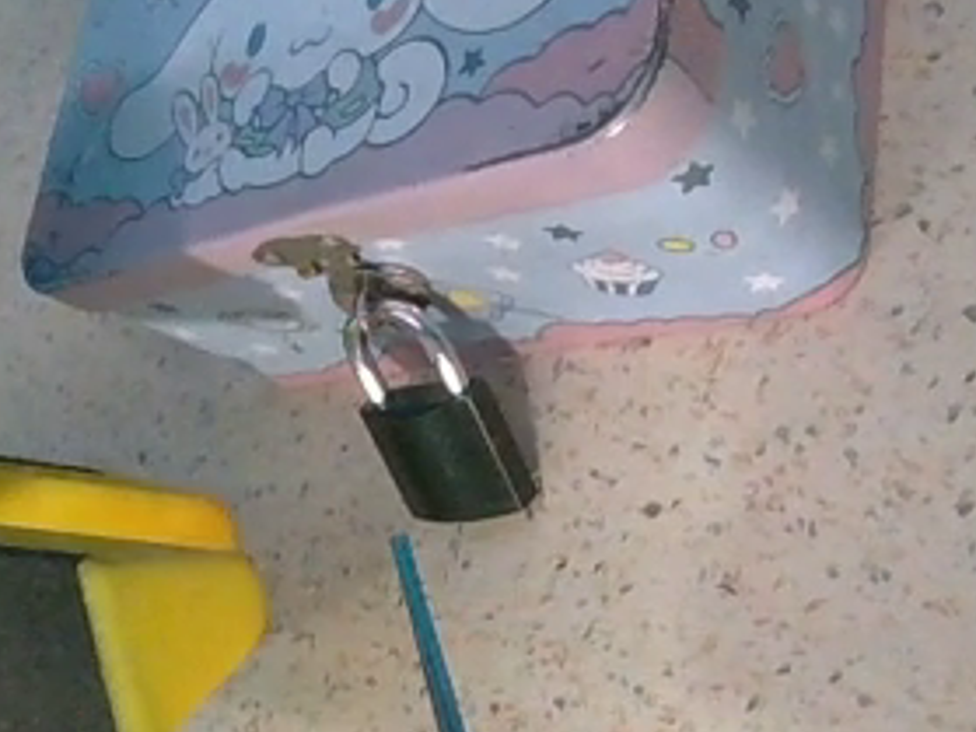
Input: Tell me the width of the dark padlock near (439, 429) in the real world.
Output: 0.025 meters
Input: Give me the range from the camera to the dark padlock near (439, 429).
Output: 0.272 meters
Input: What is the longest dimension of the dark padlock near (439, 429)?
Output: 0.050 meters
